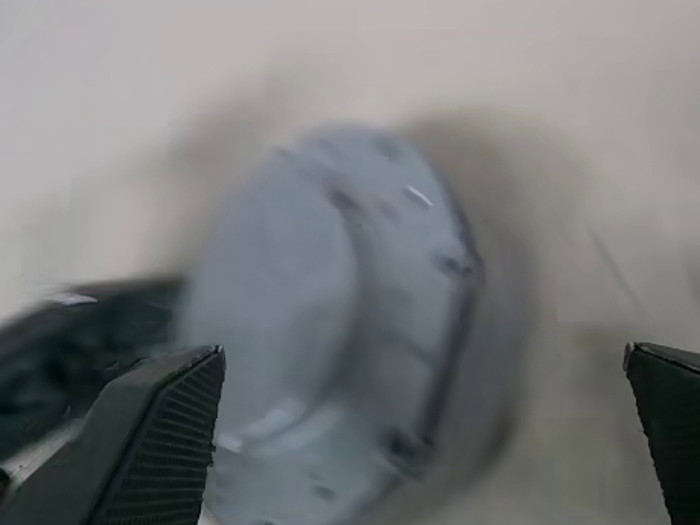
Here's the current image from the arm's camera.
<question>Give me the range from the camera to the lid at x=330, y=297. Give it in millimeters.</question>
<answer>Approximately 111 millimeters</answer>
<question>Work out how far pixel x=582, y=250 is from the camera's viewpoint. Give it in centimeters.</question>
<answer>Approximately 12.4 centimeters</answer>
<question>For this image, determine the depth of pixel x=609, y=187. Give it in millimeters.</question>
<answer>Approximately 125 millimeters</answer>
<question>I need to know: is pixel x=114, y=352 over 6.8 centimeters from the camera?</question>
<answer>Yep</answer>
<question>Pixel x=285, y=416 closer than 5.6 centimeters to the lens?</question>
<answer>Nope</answer>
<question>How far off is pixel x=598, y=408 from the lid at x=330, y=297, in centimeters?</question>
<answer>Approximately 5.4 centimeters</answer>
